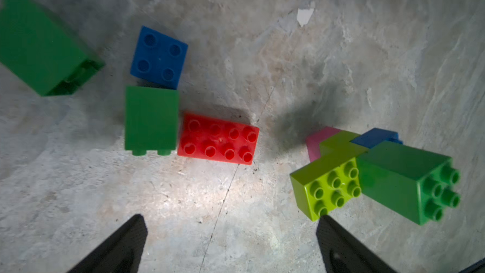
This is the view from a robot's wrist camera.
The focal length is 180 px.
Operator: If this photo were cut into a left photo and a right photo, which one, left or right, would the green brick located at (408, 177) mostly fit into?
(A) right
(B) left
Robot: (A)
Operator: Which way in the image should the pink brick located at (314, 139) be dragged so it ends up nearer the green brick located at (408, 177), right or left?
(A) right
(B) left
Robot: (A)
